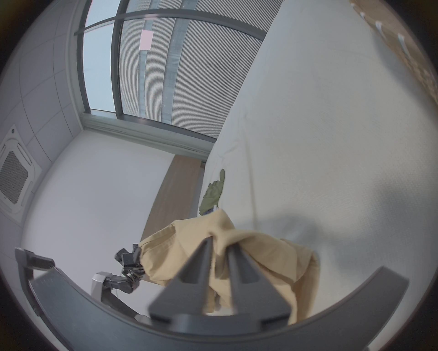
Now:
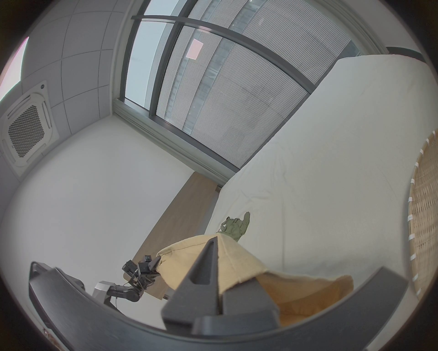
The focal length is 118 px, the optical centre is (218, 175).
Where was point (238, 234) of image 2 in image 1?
[218, 195]
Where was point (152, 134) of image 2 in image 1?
[125, 133]
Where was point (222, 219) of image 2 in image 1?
[206, 189]
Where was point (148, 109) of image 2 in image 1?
[114, 111]
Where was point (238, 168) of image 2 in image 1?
[216, 138]
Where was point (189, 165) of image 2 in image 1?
[169, 150]
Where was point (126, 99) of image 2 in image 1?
[91, 109]
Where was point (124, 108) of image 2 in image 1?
[92, 119]
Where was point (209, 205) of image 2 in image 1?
[197, 183]
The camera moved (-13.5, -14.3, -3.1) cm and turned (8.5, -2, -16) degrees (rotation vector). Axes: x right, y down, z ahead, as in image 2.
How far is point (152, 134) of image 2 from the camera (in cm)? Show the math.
In image 1: (125, 133)
Lens distortion: too large to triangulate
Estimated depth ≈ 163.4 cm
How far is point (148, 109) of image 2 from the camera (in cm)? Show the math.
In image 1: (114, 111)
Lens distortion: too large to triangulate
Estimated depth ≈ 167.5 cm
